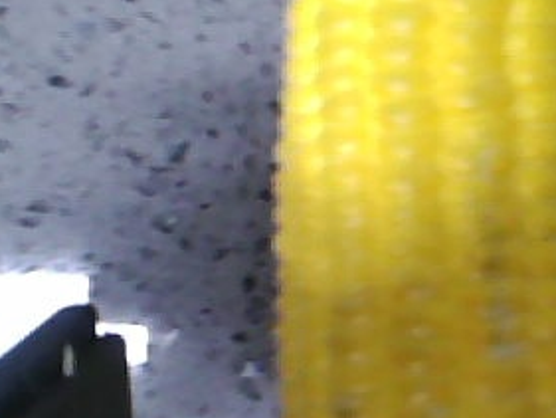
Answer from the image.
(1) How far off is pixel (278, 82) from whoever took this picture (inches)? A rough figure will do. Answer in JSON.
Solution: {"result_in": 6}
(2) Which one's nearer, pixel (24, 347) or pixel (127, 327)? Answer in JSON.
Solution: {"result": "pixel (24, 347)"}
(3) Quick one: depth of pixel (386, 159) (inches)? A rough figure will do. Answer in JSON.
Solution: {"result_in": 4}
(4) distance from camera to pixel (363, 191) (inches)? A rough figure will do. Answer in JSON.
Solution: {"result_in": 4}
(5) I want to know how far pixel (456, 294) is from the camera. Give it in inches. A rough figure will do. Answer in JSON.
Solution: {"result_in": 4}
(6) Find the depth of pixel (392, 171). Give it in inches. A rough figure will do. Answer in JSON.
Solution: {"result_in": 4}
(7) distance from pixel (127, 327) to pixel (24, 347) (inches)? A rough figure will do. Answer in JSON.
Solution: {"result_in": 2}
